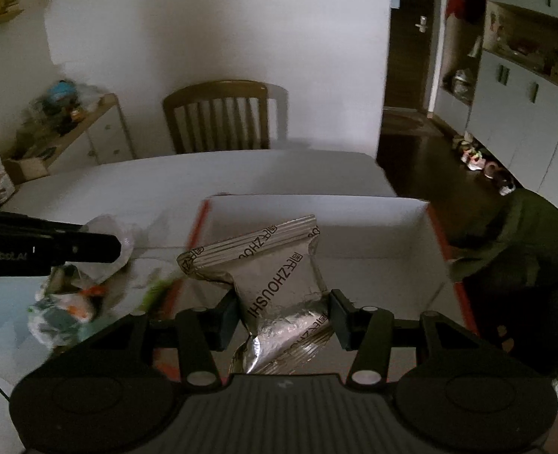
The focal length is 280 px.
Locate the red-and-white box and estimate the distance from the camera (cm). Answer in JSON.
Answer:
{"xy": [362, 211], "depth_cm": 33.2}

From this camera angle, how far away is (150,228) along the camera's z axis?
465 mm

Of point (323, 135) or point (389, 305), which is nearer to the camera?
point (389, 305)

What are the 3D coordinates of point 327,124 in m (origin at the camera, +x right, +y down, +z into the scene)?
(0.232, -0.492, 1.273)

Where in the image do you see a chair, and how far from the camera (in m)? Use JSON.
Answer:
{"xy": [217, 119], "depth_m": 1.152}

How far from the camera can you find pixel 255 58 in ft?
3.427

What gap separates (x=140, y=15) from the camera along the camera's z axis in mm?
843

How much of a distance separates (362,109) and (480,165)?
4.392 feet

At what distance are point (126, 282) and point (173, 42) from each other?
1074mm

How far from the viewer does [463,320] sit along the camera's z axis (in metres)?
0.208

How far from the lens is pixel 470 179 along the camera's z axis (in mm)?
1766

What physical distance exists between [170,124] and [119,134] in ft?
1.033

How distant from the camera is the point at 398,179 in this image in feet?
5.895

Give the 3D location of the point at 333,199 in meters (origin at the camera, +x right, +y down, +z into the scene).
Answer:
(0.064, -0.033, 0.324)

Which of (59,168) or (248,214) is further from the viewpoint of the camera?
(59,168)

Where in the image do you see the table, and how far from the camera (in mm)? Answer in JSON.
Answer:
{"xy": [174, 188], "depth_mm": 544}

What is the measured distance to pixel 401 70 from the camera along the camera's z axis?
7.766ft

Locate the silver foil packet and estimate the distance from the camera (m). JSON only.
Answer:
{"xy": [279, 279], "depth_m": 0.130}

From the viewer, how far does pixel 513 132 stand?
4.573 ft

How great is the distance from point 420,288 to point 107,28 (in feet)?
4.799

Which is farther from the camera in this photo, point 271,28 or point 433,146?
point 433,146
